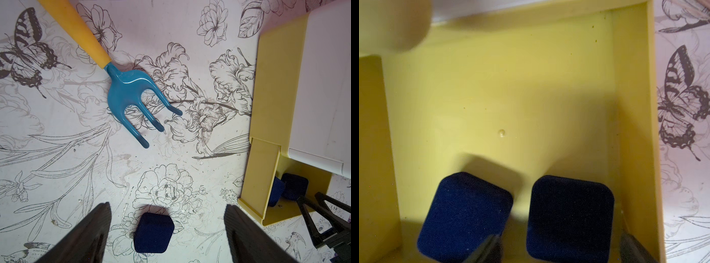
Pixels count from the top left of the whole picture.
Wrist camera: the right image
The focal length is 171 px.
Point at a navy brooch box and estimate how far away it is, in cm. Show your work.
Pixel: (569, 222)
Opposite edges: (528, 216), (612, 228)
Apparent span = √((612 − 528)² + (228 − 216)²) = 85 px
True span ≈ 6.0 cm
Depth = focal length × true span ÷ apparent span = 171 × 6.0 ÷ 85 = 12.1 cm
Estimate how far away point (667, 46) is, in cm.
14.2
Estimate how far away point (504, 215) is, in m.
0.12
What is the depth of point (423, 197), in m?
0.15
